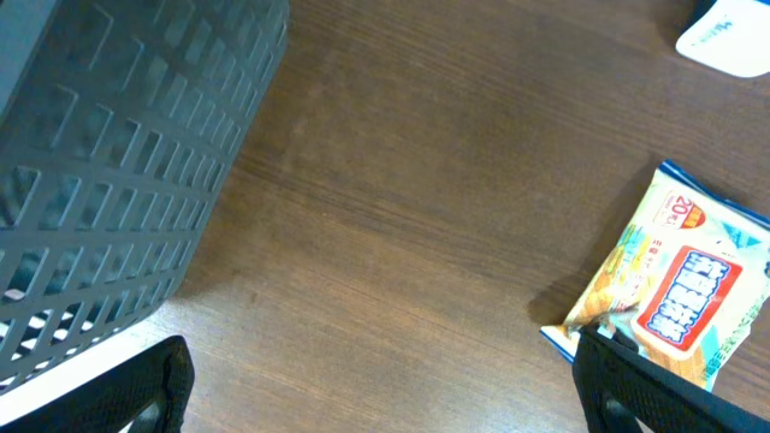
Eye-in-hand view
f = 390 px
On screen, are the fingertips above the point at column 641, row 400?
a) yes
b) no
a
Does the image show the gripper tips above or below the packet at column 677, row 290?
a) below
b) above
a
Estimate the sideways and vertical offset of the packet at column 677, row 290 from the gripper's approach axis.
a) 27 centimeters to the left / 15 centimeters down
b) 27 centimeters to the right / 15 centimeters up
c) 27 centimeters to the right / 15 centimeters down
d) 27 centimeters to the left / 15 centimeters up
c
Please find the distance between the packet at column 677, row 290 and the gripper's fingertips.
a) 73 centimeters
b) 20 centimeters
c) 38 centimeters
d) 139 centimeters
c
